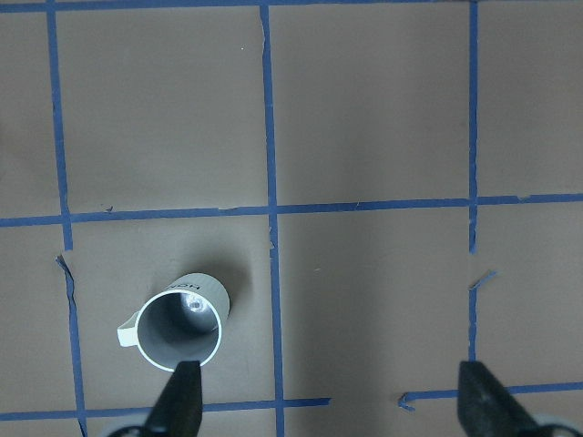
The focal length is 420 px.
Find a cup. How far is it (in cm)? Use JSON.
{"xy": [177, 327], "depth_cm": 50.0}
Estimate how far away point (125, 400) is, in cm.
51.0
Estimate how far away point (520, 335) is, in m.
0.521
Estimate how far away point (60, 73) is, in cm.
47.6
